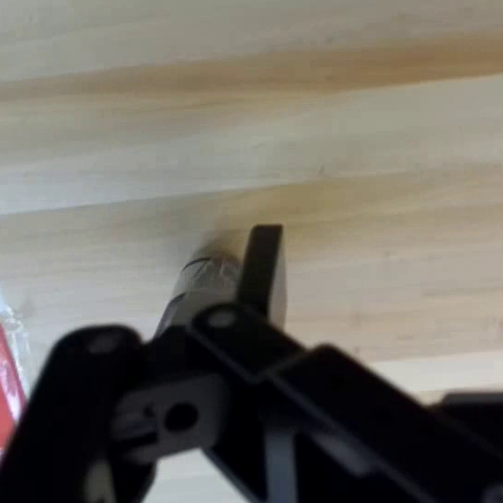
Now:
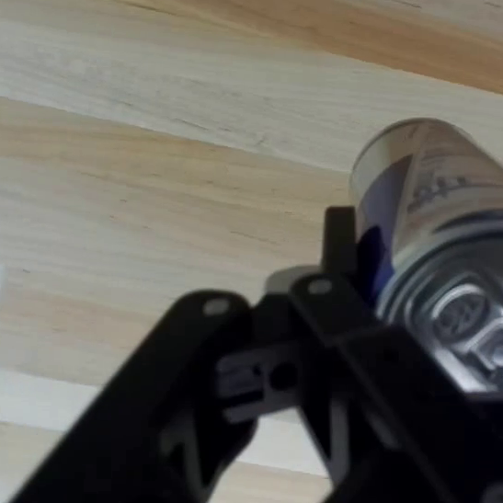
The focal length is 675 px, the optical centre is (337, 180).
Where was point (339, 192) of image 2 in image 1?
[393, 188]
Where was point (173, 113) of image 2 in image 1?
[249, 173]
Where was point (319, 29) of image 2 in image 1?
[335, 77]
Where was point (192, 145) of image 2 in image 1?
[271, 191]
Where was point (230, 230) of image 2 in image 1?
[319, 241]
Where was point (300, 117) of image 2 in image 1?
[342, 145]
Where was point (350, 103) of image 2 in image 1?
[377, 122]
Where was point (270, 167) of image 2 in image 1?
[333, 188]
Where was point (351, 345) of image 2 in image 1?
on the gripper
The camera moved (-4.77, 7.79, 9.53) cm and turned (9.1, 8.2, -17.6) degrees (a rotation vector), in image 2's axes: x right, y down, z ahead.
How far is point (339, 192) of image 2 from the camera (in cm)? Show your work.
Match in image 1: (393, 188)
Lens distortion: small
Corrected for the turn = (393, 188) rotated by (-9.1, -8.2, 17.6) degrees = (276, 297)
Parallax in y = 297 - 192 = 105 px
Pixels from centre = 297 - 180 = 117 px
Depth = (focal length · move down - pixels from centre · move ahead) / parallax = (675 · 7.79 - 117 · 9.53) / 105 = (5258.25 - 1115.01) / 105 = 4143.24 / 105 = 39.5 cm
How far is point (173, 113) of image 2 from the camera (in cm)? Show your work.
Match in image 1: (249, 173)
Lens distortion: small
Corrected for the turn = (249, 173) rotated by (-9.1, -8.2, 17.6) degrees = (138, 238)
Parallax in y = 238 - 113 = 125 px
Pixels from centre = 238 - 180 = 58 px
Depth = (focal length · move down - pixels from centre · move ahead) / parallax = (675 · 7.79 - 58 · 9.53) / 125 = (5258.25 - 552.74) / 125 = 4705.51 / 125 = 37.6 cm
